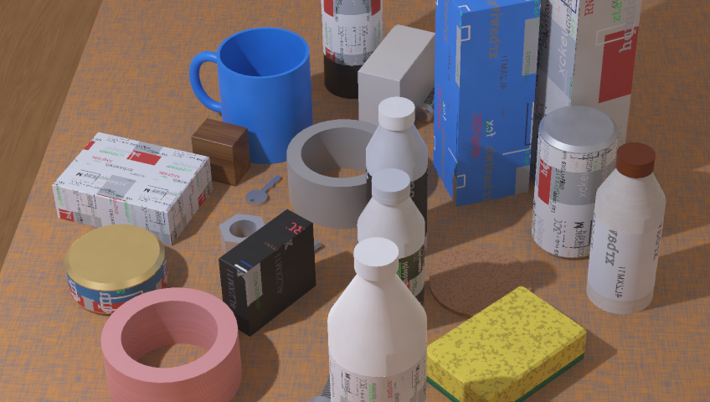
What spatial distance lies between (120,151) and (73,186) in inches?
2.46

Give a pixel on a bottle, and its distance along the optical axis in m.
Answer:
(626,233), 1.196 m

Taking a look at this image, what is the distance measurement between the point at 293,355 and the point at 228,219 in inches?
6.44

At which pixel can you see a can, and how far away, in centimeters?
(115, 266), 125.7 centimeters

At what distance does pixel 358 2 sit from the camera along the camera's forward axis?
1434mm

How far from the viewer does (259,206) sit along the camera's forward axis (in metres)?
1.37

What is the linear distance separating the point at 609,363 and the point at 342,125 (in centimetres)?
34.6

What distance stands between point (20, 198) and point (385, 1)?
4.429ft

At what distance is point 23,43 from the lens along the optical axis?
126.85 inches

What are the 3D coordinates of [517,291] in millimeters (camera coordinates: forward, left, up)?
(1227, -133, -74)

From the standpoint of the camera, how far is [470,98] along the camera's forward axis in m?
1.29

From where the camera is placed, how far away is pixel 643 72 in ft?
5.02

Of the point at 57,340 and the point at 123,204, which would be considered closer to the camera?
the point at 57,340

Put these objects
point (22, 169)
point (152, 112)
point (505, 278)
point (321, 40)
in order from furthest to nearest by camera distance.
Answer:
point (22, 169) → point (321, 40) → point (152, 112) → point (505, 278)

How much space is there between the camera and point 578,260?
1305 mm

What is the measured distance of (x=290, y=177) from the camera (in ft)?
4.42

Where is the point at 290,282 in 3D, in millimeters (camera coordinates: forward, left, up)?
(1251, 54, -68)

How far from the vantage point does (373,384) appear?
1.03 metres

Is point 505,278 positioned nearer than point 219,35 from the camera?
Yes
